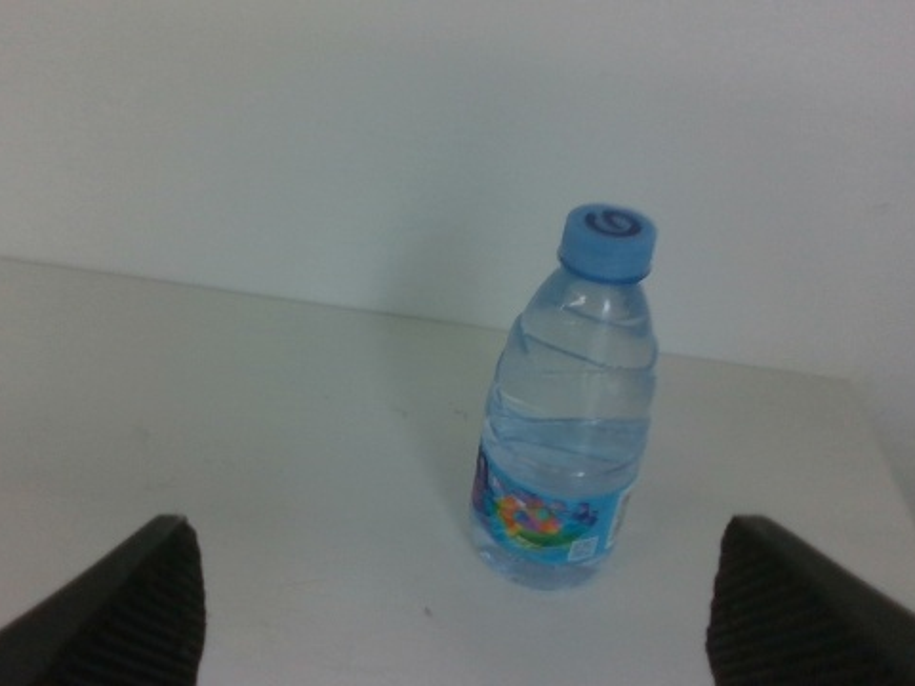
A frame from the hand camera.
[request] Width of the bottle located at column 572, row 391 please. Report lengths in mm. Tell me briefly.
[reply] The estimated width of the bottle located at column 572, row 391 is 60 mm.
